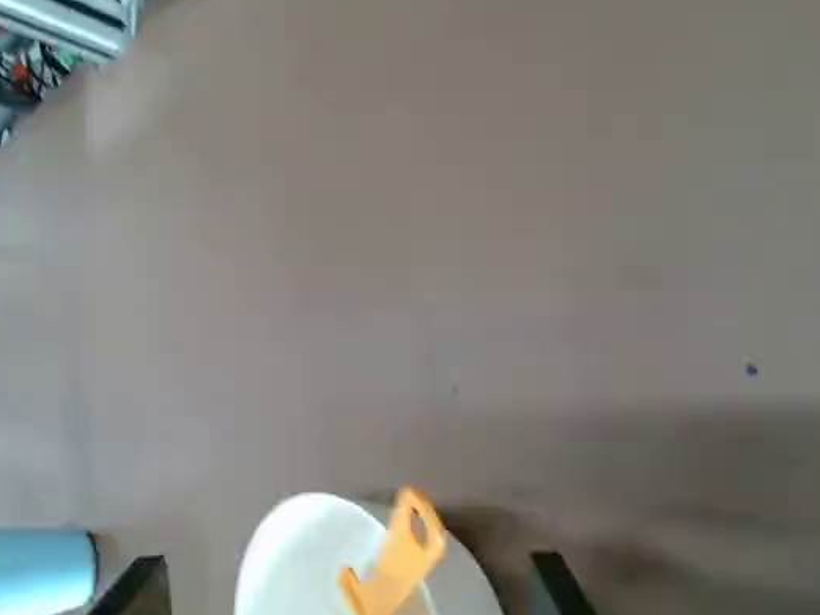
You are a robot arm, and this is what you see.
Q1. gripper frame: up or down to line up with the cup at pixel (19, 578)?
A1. In the tool frame, pointing straight at the cup at pixel (19, 578) requires the gripper to move down.

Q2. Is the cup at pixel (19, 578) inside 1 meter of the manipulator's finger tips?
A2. yes

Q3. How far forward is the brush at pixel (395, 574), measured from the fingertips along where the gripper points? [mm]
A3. Something like 43 millimeters.

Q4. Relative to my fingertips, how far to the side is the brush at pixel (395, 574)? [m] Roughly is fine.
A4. 0.01 meters right, more or less.

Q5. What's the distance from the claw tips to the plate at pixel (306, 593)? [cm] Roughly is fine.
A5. The fingertips are 10 centimeters from the plate at pixel (306, 593).

